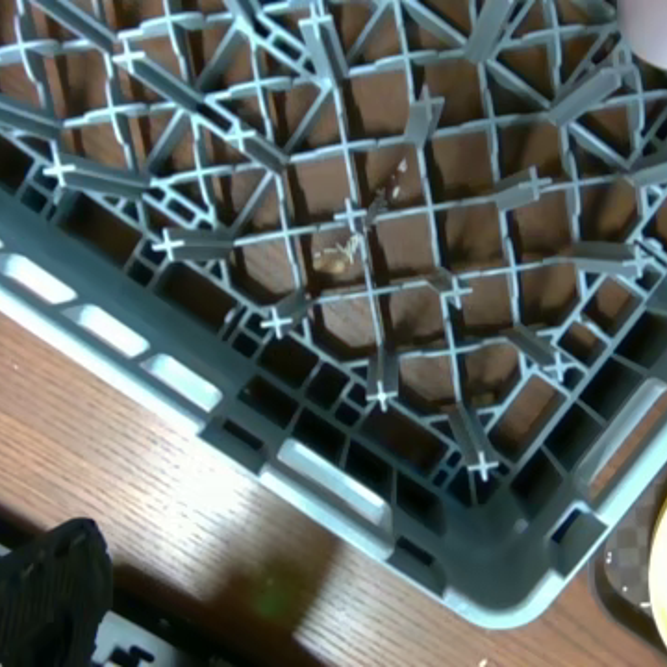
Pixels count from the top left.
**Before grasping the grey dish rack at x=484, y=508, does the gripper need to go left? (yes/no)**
No.

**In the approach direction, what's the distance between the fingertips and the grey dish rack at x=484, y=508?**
18.9 cm.

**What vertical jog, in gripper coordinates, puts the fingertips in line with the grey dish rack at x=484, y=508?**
16.3 cm down.

